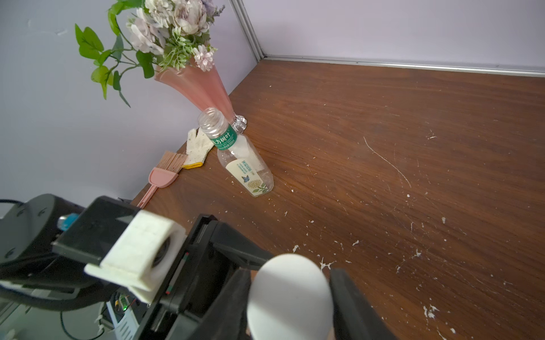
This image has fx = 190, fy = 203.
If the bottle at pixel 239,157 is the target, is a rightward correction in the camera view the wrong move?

yes

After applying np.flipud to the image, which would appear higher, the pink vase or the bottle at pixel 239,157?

the bottle

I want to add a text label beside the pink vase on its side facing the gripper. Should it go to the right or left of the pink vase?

right

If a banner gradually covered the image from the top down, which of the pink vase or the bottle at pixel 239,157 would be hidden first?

the pink vase

